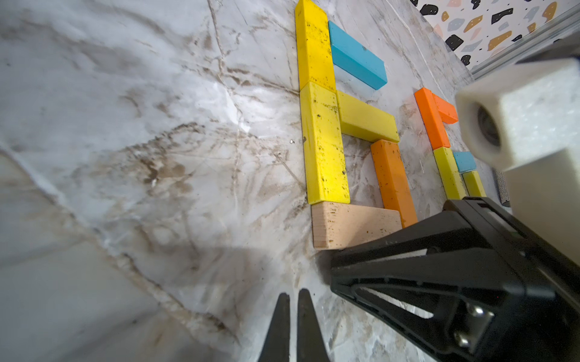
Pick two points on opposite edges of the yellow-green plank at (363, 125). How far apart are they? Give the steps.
Physical size ≈ 3.5 cm
Edges: (358, 138), (372, 106)
Apparent size = √((372 − 358)² + (138 − 106)²) = 35 px
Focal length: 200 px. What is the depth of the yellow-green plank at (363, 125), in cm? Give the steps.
Distance = focal length × physical size / apparent size = 200 × 3.5 / 35 = 20.0 cm
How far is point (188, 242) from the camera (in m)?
0.099
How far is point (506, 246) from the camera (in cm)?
9.8
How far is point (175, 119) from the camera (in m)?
0.110
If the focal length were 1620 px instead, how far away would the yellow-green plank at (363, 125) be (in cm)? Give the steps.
Distance = focal length × physical size / apparent size = 1620 × 3.5 / 35 = 162.0 cm
